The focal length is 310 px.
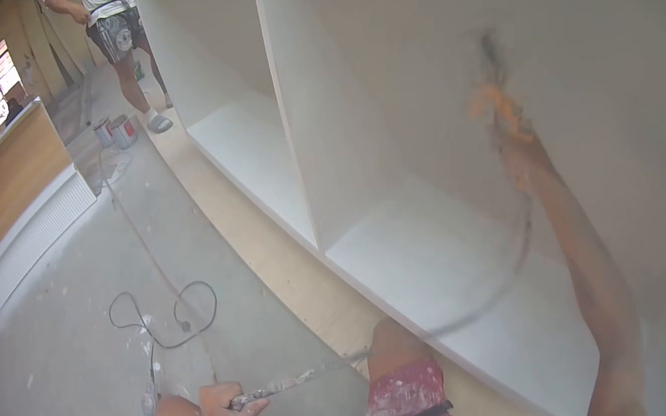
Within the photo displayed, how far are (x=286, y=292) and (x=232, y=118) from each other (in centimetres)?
64.2

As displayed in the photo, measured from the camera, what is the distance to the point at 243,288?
101.6 cm

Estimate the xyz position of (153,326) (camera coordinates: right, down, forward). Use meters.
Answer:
(-0.716, 0.458, 0.994)

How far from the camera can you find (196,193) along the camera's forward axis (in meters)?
1.293

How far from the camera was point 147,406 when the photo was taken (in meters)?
0.680

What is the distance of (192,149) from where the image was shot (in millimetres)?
1478

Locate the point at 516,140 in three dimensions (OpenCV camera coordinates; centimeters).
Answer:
(26.1, -9.8, 37.8)

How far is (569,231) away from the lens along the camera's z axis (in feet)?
1.093

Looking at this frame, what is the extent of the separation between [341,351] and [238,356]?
0.342 meters

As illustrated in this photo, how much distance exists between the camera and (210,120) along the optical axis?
44.25 inches

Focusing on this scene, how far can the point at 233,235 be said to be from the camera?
3.639ft

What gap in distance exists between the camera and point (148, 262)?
1184 mm

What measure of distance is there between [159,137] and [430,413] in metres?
1.940

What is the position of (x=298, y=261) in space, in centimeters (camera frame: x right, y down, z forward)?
(-11.1, 17.2, 98.0)

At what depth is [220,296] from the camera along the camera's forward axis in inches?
40.72
